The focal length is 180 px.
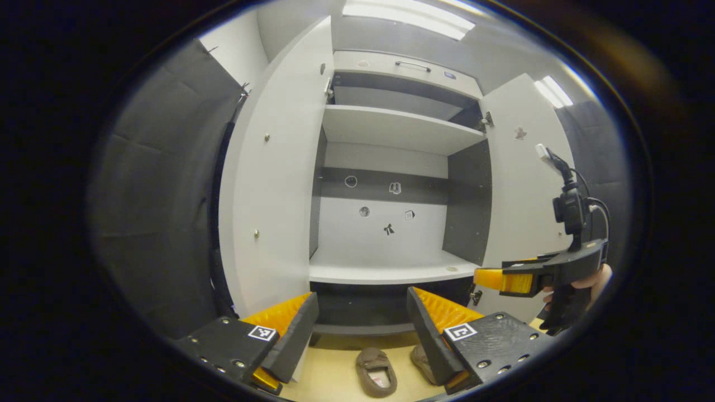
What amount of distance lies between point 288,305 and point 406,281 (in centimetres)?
31.1

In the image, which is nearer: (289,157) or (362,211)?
(289,157)

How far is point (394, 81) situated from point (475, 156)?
0.374 meters

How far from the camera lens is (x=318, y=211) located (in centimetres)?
53.8

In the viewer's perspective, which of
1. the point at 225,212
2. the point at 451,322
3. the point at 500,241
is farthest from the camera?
the point at 500,241

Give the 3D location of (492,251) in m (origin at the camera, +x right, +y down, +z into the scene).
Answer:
(0.357, 0.145, 0.358)

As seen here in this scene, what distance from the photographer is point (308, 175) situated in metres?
0.322

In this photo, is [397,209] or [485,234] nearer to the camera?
[485,234]

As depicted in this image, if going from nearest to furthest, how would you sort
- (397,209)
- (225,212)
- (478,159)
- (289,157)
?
(225,212)
(289,157)
(478,159)
(397,209)

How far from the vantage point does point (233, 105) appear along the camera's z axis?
91.7 cm

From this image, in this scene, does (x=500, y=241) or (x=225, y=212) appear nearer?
(x=225, y=212)

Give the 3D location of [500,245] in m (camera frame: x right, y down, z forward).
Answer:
(0.363, 0.123, 0.332)

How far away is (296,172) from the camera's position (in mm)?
257

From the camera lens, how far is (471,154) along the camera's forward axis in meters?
0.481

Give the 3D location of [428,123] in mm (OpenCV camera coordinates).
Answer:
(191, -247, 411)

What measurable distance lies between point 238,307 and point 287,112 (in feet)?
0.786

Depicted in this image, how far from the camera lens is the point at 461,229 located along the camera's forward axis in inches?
20.23

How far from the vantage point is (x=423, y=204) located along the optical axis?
0.605 meters

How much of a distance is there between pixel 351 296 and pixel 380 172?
1.615ft

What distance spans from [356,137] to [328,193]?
0.748ft

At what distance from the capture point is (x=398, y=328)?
36.0 cm

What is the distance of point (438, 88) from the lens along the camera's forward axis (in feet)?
1.385

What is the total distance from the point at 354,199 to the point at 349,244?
17.2 centimetres
